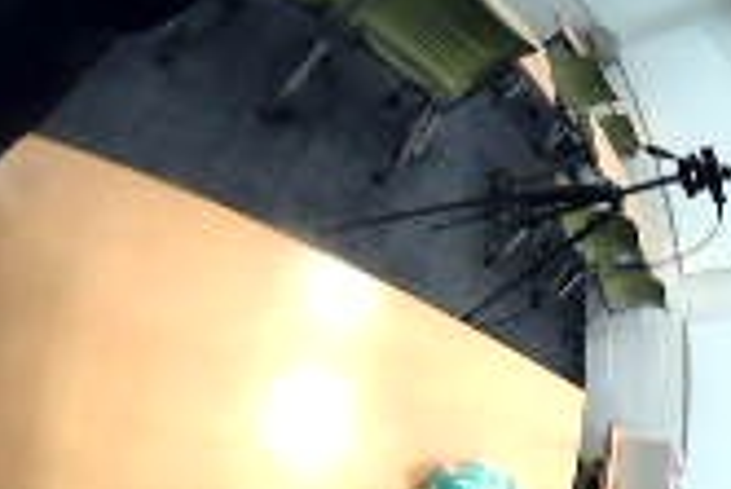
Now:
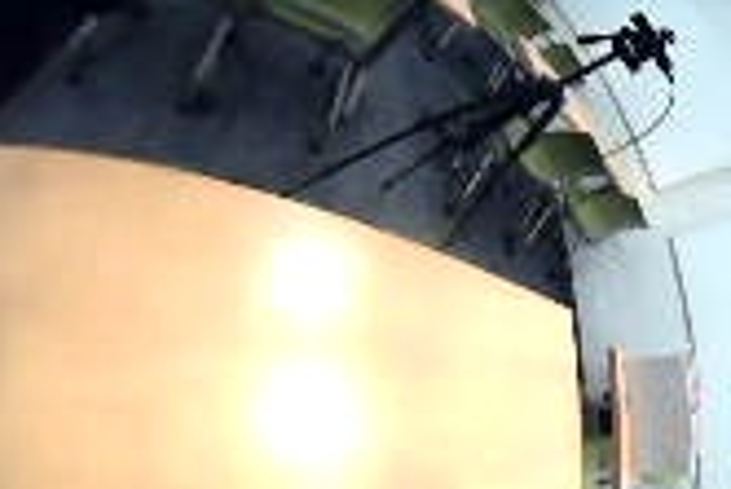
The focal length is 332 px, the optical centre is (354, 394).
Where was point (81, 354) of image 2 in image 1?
[228, 405]
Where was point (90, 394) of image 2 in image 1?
[232, 438]
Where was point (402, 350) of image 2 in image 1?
[452, 425]
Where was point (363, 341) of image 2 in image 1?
[427, 417]
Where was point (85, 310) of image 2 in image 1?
[236, 368]
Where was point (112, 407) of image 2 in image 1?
[248, 451]
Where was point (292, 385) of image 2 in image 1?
[375, 447]
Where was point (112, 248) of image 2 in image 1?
[261, 317]
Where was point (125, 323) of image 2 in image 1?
[266, 385]
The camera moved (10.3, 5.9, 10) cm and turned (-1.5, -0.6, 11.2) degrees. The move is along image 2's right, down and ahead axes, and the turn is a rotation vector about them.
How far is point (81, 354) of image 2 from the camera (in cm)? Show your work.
Match in image 1: (228, 405)
Lens distortion: too large to triangulate
Depth: about 21.8 cm
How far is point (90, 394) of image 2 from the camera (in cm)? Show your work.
Match in image 1: (232, 438)
Lens distortion: too large to triangulate
Depth: about 22.1 cm
